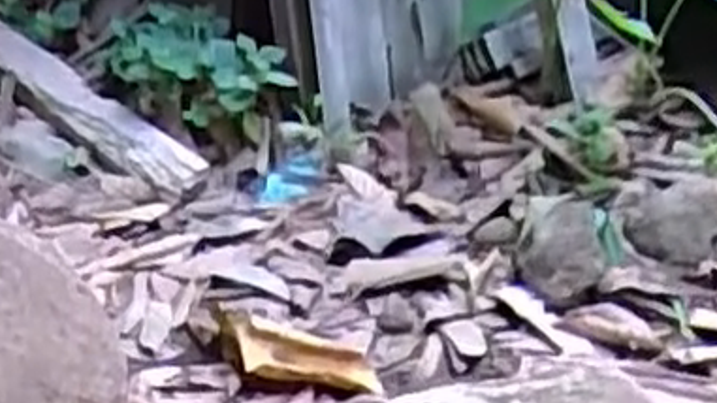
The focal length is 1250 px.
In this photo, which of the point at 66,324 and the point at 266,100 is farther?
the point at 266,100

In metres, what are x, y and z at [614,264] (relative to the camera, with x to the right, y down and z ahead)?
(0.214, 0.053, 1.094)

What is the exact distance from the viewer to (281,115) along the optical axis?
3.951ft

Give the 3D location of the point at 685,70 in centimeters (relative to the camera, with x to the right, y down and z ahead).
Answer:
(35.3, -14.3, 141.5)

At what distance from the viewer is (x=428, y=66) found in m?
1.371

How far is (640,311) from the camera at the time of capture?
1.048m

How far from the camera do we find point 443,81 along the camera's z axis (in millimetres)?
1369

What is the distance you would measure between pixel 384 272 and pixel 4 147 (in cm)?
37.7

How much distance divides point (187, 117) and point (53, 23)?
246 millimetres

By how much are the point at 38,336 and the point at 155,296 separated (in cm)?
28.9

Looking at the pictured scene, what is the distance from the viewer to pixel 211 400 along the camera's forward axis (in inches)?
36.49

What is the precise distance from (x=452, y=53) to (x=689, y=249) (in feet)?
1.198

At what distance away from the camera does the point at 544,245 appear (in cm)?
108.6

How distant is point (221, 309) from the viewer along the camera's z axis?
1005mm

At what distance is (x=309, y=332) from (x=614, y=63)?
57.0 centimetres

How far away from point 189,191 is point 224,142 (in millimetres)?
85

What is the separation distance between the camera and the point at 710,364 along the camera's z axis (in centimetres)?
100.0

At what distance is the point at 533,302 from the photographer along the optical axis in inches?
41.26

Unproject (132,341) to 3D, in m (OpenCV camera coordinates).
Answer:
(-0.179, 0.112, 0.983)
